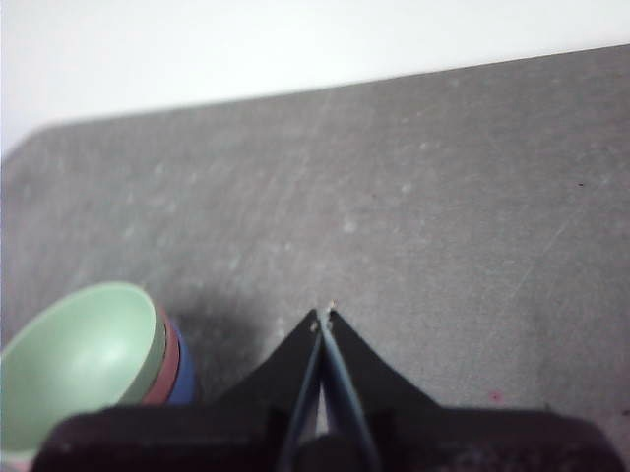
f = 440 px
- Compared with the spot at <81, 117>, is the spot at <468, 388> closer to the camera?
A: Yes
B: No
- A: Yes
- Of the spot at <127, 108> and the spot at <304, 454>, is the latter farther from the camera?
A: No
B: Yes
- A: No
- Please tell me the depth of the spot at <13, 232> as seen from the camera.
A: 67.8 centimeters
B: 42.8 centimeters
- A: 67.8 centimeters
- How far into the scene is the spot at <49, 117>, counting from the camera?
A: 91.3 centimeters
B: 142.7 centimeters
- A: 91.3 centimeters
- Give me the range from the camera to the spot at <461, 34>.
A: 65.7 centimeters
B: 42.1 centimeters
- A: 65.7 centimeters
